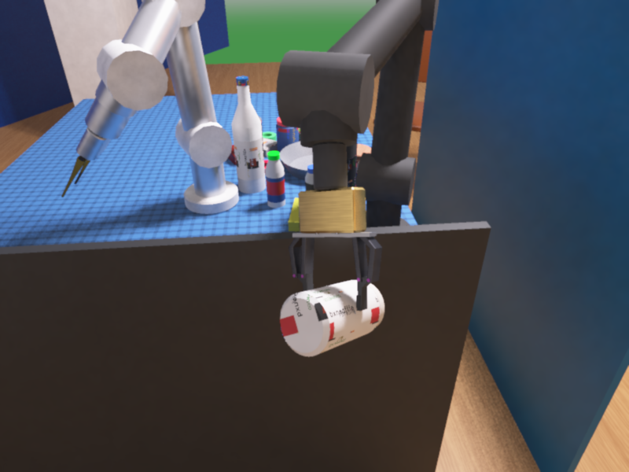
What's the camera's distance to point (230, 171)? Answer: 1409 millimeters
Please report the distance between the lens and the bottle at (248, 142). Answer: 1206 millimeters
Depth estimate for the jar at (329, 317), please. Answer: 574 millimeters
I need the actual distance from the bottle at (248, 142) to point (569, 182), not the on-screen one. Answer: 792 millimeters
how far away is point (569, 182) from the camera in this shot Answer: 1120 millimeters
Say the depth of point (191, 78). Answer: 1031 millimeters
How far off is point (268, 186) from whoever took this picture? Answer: 1192 millimeters
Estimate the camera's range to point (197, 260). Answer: 750 millimeters
